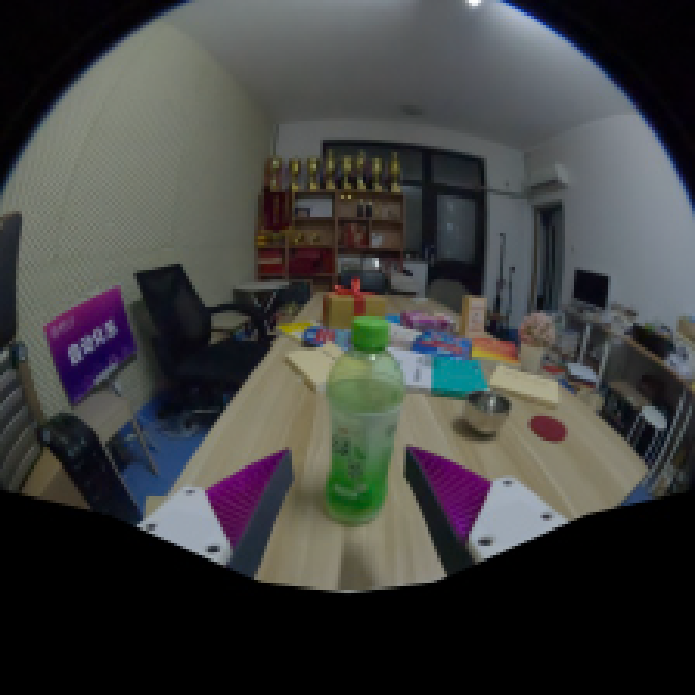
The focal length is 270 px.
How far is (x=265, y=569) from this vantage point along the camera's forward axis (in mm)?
177

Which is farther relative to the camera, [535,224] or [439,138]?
[535,224]

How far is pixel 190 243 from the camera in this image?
1.688 metres

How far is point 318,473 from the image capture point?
0.317 meters

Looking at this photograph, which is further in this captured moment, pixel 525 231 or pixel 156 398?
pixel 525 231

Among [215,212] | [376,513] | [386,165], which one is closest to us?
[376,513]

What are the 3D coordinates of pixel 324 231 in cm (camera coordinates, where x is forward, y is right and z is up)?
(302.1, -29.8, 136.6)

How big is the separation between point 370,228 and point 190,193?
204.1 centimetres

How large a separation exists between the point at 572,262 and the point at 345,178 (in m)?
2.884

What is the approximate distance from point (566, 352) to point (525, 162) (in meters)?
2.998

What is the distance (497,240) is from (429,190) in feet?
3.771

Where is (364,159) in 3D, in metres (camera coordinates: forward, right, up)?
(2.751, 0.188, 2.286)

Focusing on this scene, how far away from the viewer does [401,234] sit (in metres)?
2.998

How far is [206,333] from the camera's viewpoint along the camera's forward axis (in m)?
1.491

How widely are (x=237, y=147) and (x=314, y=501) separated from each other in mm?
2872

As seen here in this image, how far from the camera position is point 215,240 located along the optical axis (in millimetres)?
2045

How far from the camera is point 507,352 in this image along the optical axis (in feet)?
2.486

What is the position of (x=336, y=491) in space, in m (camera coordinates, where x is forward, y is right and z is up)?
(0.232, -0.012, -0.139)

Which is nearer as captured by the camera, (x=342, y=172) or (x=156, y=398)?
(x=156, y=398)

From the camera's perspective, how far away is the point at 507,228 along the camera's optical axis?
9.955 feet

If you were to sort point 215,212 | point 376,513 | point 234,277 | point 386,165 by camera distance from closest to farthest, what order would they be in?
point 376,513 < point 215,212 < point 234,277 < point 386,165

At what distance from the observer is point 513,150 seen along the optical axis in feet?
8.519

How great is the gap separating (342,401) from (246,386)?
381 mm
